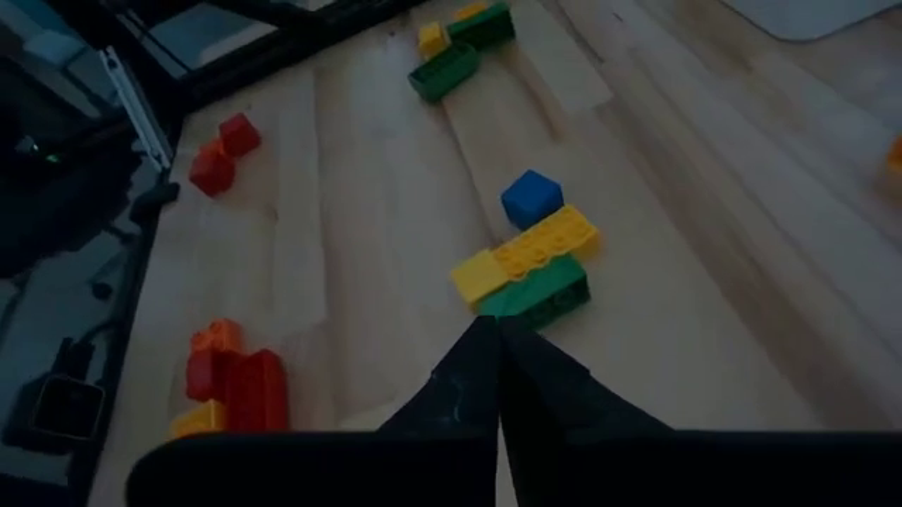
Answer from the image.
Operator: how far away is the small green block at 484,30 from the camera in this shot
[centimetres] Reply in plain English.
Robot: From the viewpoint of this photo, the small green block at 484,30 is 45.7 centimetres away.
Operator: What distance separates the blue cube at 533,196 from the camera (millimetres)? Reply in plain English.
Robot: The blue cube at 533,196 appears at a camera distance of 306 millimetres.
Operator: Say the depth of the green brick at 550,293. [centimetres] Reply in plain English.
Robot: Measured from the camera, the green brick at 550,293 is 26.1 centimetres away.
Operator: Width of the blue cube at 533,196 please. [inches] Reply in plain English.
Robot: The breadth of the blue cube at 533,196 is about 1.5 inches.
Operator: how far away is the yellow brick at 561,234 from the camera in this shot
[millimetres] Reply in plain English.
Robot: From the lens, the yellow brick at 561,234 is about 294 millimetres away.
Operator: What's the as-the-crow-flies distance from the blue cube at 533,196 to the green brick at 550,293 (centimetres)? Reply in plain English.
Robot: The direct distance between the blue cube at 533,196 and the green brick at 550,293 works out to 7.6 centimetres.
